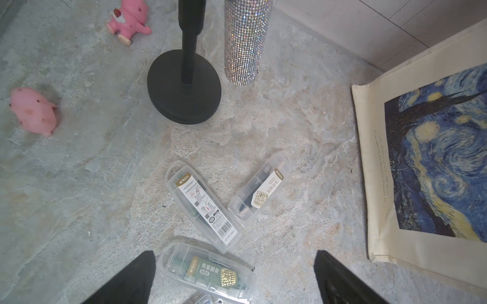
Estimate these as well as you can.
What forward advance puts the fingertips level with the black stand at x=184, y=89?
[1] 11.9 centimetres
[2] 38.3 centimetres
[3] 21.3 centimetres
3
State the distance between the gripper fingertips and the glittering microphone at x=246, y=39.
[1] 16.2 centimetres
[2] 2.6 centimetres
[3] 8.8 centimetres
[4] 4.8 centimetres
1
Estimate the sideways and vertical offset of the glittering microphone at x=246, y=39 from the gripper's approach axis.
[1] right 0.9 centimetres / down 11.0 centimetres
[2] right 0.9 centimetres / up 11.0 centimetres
2
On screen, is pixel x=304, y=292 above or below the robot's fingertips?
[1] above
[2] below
2
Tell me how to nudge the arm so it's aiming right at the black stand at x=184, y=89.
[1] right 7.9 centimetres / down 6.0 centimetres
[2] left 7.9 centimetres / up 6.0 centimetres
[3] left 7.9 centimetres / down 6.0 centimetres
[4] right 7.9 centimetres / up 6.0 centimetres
2
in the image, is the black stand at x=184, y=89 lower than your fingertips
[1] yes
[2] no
2
